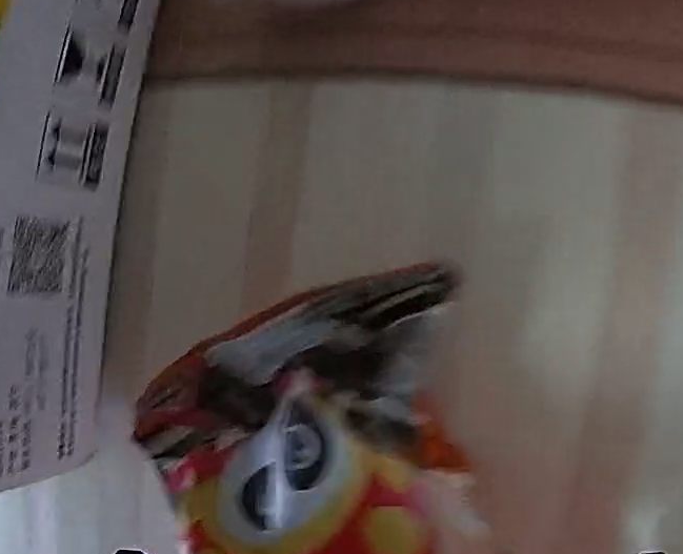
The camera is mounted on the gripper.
[INFO] lens-to-pixel (607, 143) distance: 131 mm.
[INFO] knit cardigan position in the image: Not in frame.
[INFO] snack bag (x, y): (353, 512)
